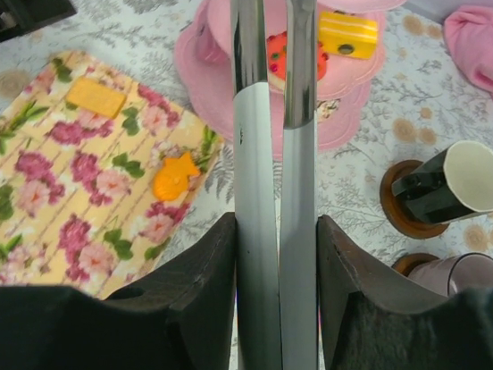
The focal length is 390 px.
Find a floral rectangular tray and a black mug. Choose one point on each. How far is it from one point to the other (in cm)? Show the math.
Floral rectangular tray: at (43, 213), depth ≈ 38.6 cm
Black mug: at (453, 189), depth ≈ 40.0 cm
Gap in the image plane ≈ 41.9 cm
Depth gap = 40.0 - 38.6 = 1.4 cm
Distance = √(gap in the image plane² + depth gap²) = √(41.9² + 1.4²) = 41.9 cm
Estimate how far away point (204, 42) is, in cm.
48.9
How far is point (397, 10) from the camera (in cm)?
63.8
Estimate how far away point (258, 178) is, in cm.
12.9
